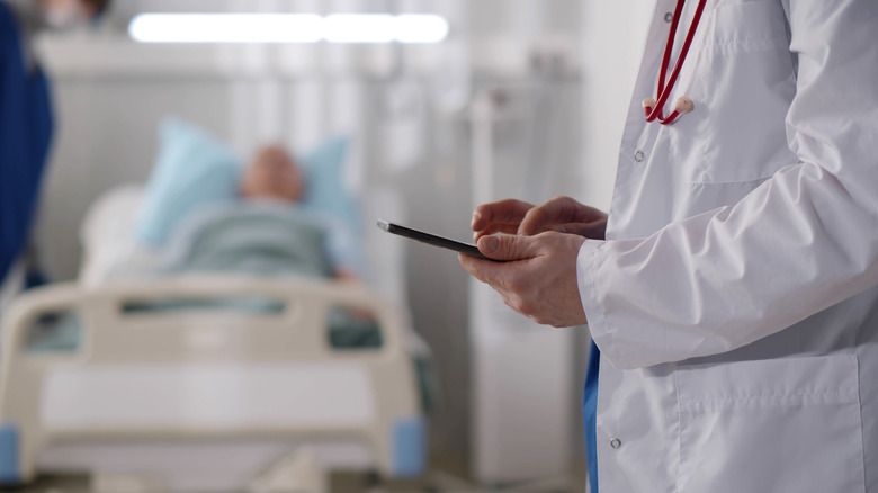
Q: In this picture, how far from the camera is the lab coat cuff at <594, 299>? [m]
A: 1.465 m, roughly.
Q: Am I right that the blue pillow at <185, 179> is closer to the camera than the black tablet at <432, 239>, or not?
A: no
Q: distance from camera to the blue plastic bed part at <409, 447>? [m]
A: About 2.349 m.
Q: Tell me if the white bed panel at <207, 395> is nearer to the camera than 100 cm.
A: no
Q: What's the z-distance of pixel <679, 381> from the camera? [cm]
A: 151.4 cm.
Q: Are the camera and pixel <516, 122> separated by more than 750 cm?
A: no
